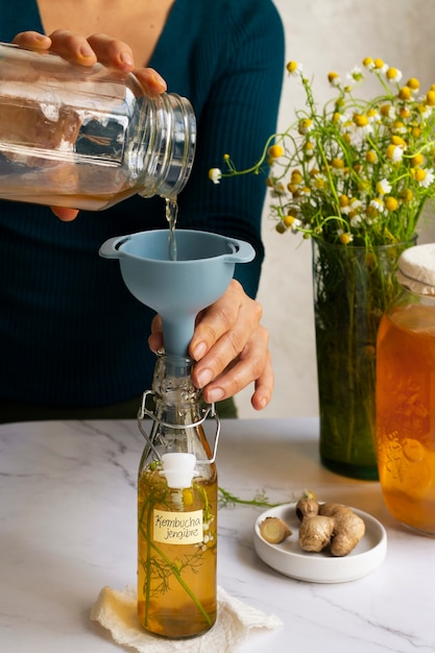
**Question:** Can you see whether the blue plastic funnel at column 177, row 275 or the green glass vase at column 351, row 347 is farther from the camera?
**Answer:** That would be the green glass vase.

**Question:** Quick sanity check: the ginger root at column 332, row 530 more than 2000 mm out from the camera? (yes/no)
**Answer:** No

**Question:** Looking at this photo, is the spot at pixel column 340, row 432 farther from the camera than the spot at pixel column 53, row 171? (yes/no)
**Answer:** Yes

**Question:** At what distance from the camera does the white ceramic plate at column 322, row 560 appear?
**Answer:** I'd say 1170 mm.

**Question:** How do the spot at pixel column 357, row 417 and the spot at pixel column 96, row 177 compare, which is closer to the camera?
**Answer:** Should be the spot at pixel column 96, row 177.

